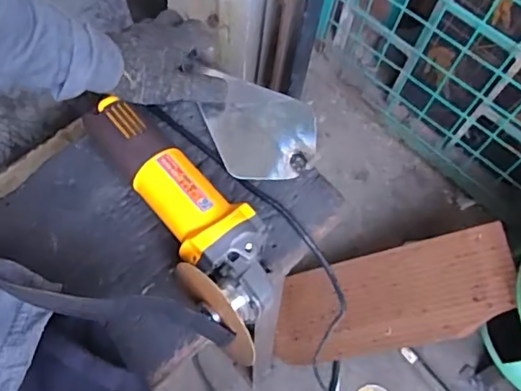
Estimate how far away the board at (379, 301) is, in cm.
81.4
